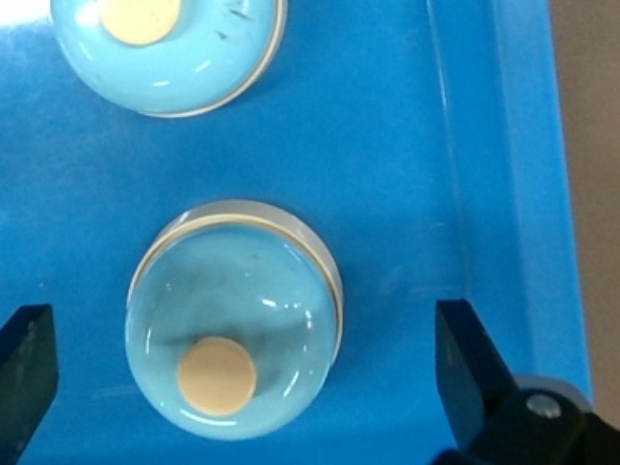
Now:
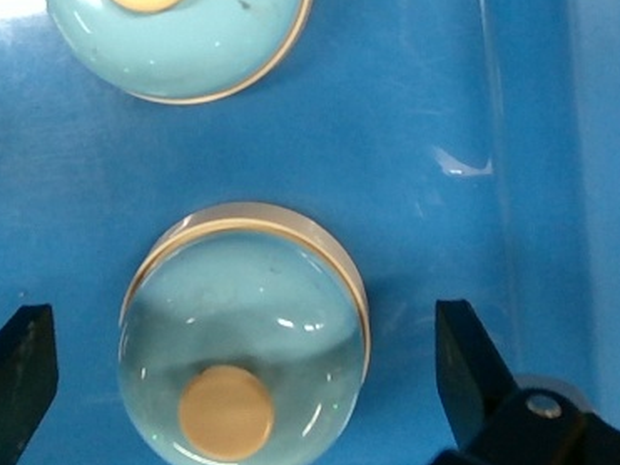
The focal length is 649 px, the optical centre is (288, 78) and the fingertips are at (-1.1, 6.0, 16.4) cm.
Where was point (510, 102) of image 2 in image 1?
[454, 105]
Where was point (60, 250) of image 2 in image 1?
[74, 244]
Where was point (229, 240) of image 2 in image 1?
[218, 232]
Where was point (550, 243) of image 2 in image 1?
[491, 226]
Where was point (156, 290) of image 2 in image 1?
[157, 276]
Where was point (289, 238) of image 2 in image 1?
[270, 229]
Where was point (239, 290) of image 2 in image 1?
[227, 275]
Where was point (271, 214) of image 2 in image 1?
[254, 210]
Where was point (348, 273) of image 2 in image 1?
[321, 257]
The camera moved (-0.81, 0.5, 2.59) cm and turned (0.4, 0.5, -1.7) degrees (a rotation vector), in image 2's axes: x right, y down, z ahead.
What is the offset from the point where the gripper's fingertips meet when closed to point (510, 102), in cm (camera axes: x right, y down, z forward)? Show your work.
In image 1: (454, 105)
Lens distortion: small
Corrected for the turn = (454, 105) rotated by (-0.4, -0.5, 1.7) degrees = (447, 114)
Parallax in x = 447 - 510 = -63 px
Pixels from centre = 447 - 288 = 159 px
Depth = (focal length * move right - pixels from centre * move ahead) / parallax = (649 * (-0.81) - 159 * 2.59) / (-63) = (-525.69 - 411.81) / (-63) = -937.5 / (-63) = 14.9 cm
Right of the camera = (x - centre x) * depth / focal length = (510 - 288) * 14.9 / 649 = 5.1 cm
Down from the camera = (y - centre y) * depth / focal length = (102 - 78) * 14.9 / 649 = 0.6 cm
Offset = (right, down, depth) - fingertips = (5.1, 0.6, 14.9) - (-1.1, 6.0, 16.4) = (6.2, -5.4, -1.5) cm
Between the fingers? no
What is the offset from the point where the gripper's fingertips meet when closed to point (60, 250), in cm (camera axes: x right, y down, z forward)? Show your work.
In image 1: (74, 244)
Lens distortion: small
Corrected for the turn = (74, 244) rotated by (-0.4, -0.5, 1.7) degrees = (62, 243)
Parallax in y = 243 - 250 = -7 px, too small to triangulate
Depth: about 17.6 cm
Right of the camera = (x - centre x) * depth / focal length = (60 - 288) * 17.6 / 649 = -6.2 cm
Down from the camera = (y - centre y) * depth / focal length = (250 - 78) * 17.6 / 649 = 4.7 cm
Offset = (right, down, depth) - fingertips = (-6.2, 4.7, 17.6) - (-1.1, 6.0, 16.4) = (-5.1, -1.3, 1.2) cm
Between the fingers? no
